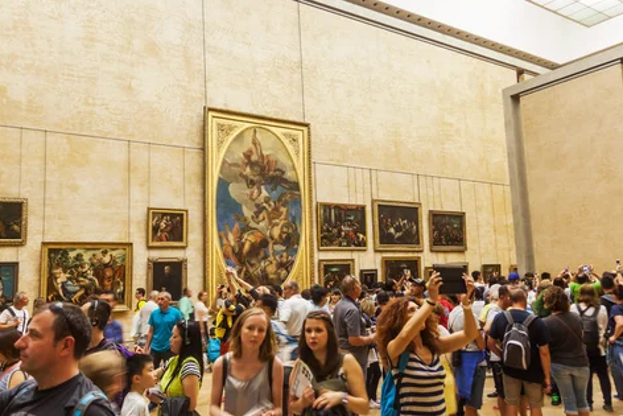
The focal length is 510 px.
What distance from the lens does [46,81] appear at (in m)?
12.7

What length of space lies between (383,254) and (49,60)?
38.8 ft

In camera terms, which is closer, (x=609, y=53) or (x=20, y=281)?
(x=20, y=281)

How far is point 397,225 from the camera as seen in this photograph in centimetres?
1851

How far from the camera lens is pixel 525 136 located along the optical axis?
19.2 metres

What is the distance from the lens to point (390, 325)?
335 centimetres

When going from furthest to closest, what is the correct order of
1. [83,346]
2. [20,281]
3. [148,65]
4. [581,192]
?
[581,192] → [148,65] → [20,281] → [83,346]

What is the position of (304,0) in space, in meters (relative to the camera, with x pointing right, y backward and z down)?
(-0.26, -17.75, -7.22)

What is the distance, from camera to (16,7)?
490 inches

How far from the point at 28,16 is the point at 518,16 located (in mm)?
20391

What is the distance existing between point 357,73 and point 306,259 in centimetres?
730

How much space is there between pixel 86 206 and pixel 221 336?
7.10 metres

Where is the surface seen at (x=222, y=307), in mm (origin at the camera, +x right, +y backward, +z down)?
(-1332, -7557, 1478)

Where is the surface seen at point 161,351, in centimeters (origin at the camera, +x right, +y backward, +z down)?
(-228, -768, 219)

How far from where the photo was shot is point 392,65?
19.7 m

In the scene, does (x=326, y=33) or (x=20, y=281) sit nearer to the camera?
(x=20, y=281)

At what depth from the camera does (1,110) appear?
1195 cm

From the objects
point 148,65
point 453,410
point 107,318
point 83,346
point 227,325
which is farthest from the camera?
point 148,65

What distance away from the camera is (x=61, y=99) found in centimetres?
1280

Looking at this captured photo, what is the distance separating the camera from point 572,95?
701 inches

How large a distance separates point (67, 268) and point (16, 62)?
204 inches

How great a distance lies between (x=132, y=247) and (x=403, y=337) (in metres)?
11.2

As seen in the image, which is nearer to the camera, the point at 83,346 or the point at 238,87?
the point at 83,346
